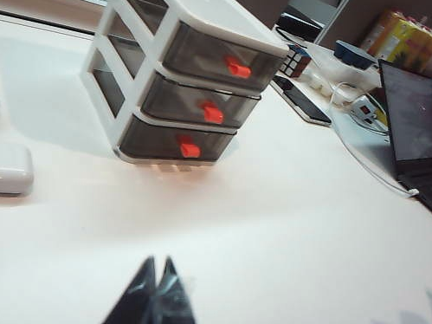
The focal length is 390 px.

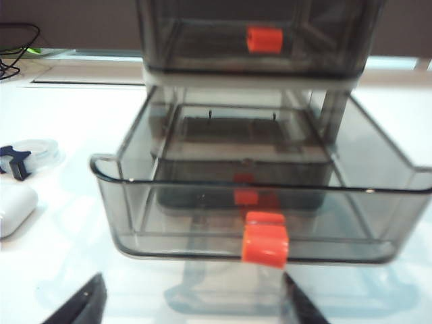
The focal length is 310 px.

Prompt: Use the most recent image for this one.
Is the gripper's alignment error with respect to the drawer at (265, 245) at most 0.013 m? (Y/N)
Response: N

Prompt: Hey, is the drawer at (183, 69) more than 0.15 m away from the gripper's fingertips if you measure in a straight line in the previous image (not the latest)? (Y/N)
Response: Y

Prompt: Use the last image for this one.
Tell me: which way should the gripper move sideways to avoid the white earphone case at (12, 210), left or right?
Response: right

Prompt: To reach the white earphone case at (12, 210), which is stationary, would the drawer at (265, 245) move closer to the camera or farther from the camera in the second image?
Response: farther

